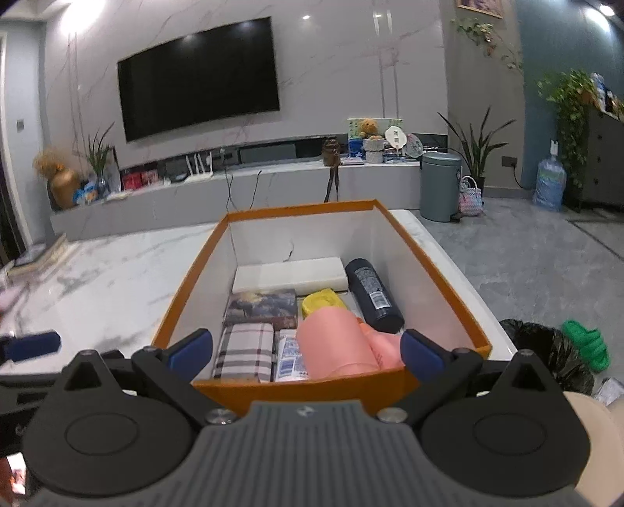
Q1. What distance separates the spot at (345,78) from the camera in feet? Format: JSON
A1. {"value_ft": 5.5}

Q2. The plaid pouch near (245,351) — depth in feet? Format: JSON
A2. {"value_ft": 0.9}

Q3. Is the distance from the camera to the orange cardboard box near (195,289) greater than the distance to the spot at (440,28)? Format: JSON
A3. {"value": false}

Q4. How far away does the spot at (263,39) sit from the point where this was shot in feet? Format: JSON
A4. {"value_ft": 4.8}

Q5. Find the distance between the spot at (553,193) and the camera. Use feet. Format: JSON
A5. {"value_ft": 5.6}

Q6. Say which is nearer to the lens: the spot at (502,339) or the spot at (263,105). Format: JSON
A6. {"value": "spot at (502,339)"}

